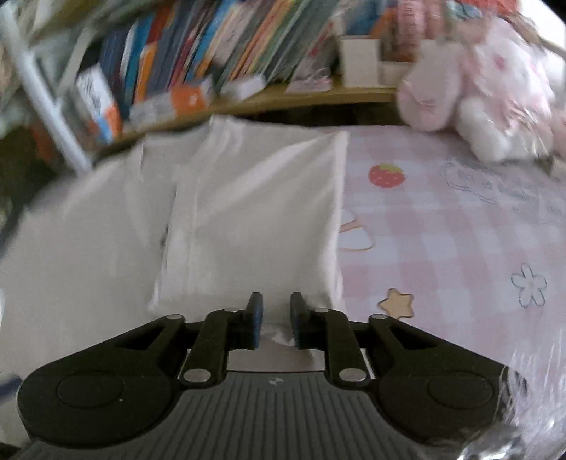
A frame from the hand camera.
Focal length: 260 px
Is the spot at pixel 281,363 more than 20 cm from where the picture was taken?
No.
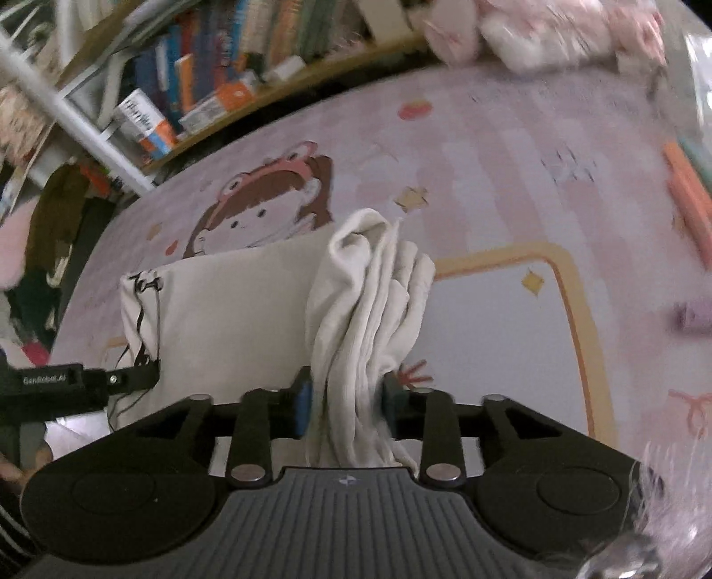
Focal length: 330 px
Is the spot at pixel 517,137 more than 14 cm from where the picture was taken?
Yes.
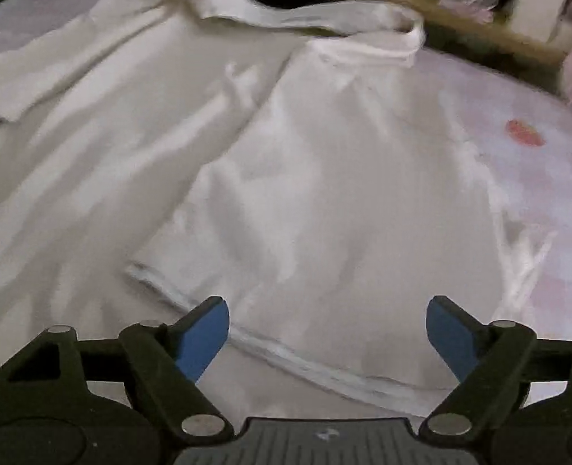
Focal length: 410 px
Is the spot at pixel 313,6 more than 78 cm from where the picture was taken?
No.
